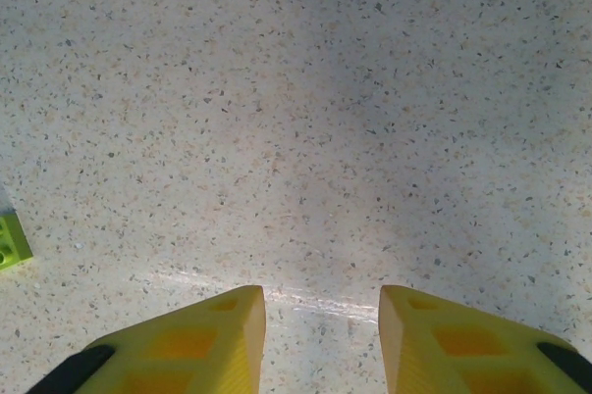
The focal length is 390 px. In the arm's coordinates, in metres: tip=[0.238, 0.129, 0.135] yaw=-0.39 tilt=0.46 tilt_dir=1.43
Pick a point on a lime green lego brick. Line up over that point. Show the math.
Lime green lego brick: at (14, 246)
Spot straight below the gripper: (348, 220)
Offset right in the image: about -0.208 m
Offset up in the image: about -0.016 m
Image right, in the arm's axes = (cos(yaw), sin(yaw)) = (cos(-0.39), sin(-0.39)) = (0.925, -0.380)
Image up, in the arm's axes = (-sin(yaw), cos(yaw)) = (0.380, 0.925)
Move = offset right * image right + offset up * image up = -0.208 * (0.925, -0.380) + (-0.016) * (0.380, 0.925) = (-0.198, 0.064) m
Goal = tip + move = (0.238, 0.129) + (-0.198, 0.064) = (0.040, 0.193) m
Distance to move = sqrt((-0.198)^2 + 0.064^2) = 0.208 m
Already lined up (within 0.02 m)? 0.208 >= 0.02, so no
